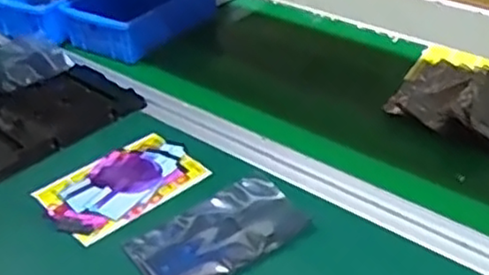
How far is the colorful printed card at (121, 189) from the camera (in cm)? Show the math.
Endpoints: (54, 223), (185, 149)
Real span ≈ 14.8 cm
Span in the image = √((185 - 54)² + (223 - 149)²) = 150 px
Focal length ≈ 670 px
Depth = focal length × real span / span in the image = 670 × 14.8 / 150 = 66.1 cm
